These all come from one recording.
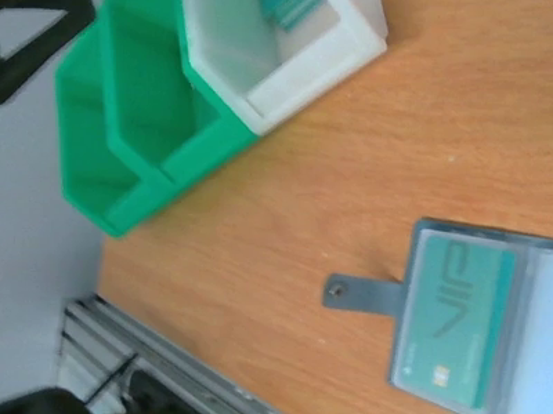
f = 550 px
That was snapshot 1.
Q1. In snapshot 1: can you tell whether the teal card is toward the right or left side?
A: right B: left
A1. A

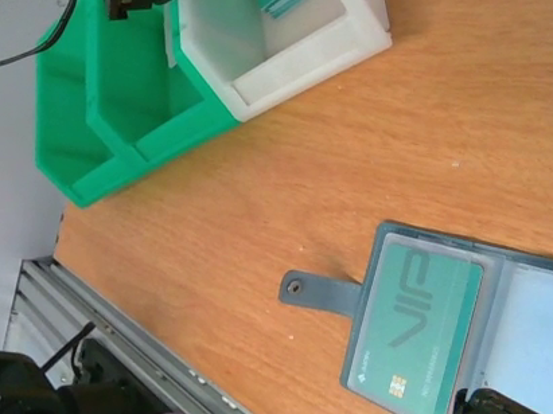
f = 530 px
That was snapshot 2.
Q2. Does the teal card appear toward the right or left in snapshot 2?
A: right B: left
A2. A

